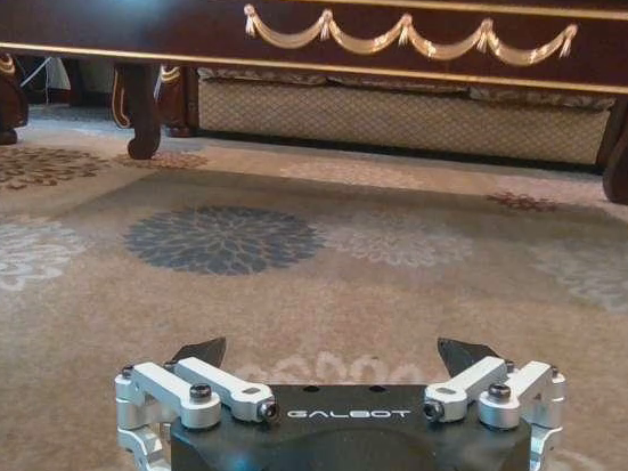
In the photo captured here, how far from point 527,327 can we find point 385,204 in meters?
0.596

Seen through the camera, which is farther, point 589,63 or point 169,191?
point 169,191

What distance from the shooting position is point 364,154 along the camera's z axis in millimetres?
1850

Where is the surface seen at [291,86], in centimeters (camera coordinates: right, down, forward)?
(-9.3, -60.5, 181.4)

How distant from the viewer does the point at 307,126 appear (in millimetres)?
1862

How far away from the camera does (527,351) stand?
554 mm

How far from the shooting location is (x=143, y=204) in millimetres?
1013

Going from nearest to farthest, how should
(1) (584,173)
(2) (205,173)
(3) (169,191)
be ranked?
(3) (169,191)
(2) (205,173)
(1) (584,173)

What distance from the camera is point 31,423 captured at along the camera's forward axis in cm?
38.8

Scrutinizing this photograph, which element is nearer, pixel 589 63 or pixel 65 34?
pixel 589 63

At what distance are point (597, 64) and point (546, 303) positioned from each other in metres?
0.349

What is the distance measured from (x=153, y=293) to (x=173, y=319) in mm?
82

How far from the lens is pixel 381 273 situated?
0.752 m

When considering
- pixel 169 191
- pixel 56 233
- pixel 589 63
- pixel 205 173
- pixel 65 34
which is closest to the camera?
pixel 589 63

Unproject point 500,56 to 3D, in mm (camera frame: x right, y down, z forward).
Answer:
(261, -251, 626)

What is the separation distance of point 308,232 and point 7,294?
52.2cm

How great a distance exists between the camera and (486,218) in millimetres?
1105

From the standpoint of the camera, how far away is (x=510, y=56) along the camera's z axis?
2.048 ft

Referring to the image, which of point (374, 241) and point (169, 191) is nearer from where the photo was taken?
point (374, 241)

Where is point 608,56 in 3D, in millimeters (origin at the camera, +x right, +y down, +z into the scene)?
(401, -245, 610)

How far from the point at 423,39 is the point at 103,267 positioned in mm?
588

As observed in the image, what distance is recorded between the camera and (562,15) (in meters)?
0.597

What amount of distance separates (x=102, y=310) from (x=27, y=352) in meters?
0.105
